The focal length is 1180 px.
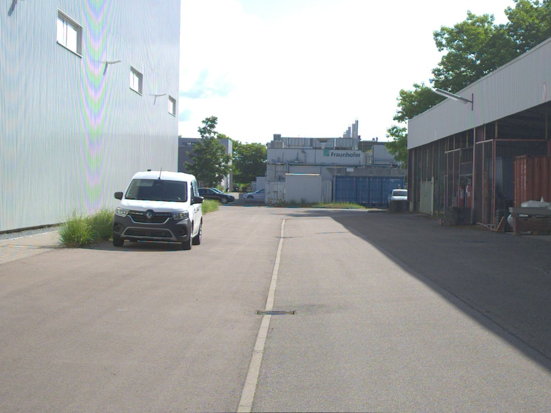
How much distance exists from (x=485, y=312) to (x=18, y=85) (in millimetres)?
18124

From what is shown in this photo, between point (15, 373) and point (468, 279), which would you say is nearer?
point (15, 373)

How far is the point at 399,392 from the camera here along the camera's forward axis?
29.6ft

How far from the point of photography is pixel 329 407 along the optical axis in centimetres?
839

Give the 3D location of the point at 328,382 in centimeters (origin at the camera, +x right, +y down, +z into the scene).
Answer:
(42, 139, 936)

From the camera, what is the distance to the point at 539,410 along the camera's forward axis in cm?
813

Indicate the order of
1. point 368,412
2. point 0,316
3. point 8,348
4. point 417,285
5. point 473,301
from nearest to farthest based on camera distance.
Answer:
point 368,412 < point 8,348 < point 0,316 < point 473,301 < point 417,285

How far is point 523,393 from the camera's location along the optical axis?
8.68m

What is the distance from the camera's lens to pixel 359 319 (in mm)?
13995

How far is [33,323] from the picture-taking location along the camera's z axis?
41.5 feet

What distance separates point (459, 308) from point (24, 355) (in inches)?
247

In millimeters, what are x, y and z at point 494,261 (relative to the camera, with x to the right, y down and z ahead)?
(4473, 1111, 24035)

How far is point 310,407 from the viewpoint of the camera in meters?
8.30

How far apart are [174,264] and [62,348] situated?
1150 centimetres

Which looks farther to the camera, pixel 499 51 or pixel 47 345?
pixel 499 51

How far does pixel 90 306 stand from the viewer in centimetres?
1460

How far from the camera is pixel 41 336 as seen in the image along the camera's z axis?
11636 mm

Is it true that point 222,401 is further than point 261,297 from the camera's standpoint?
No

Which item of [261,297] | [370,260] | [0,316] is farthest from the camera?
[370,260]

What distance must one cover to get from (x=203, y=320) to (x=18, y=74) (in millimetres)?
17243

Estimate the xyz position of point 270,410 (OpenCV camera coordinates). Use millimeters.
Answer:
(-34, 1429, 8317)

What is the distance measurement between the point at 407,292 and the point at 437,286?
104 cm

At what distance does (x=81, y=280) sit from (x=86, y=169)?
21.1 metres
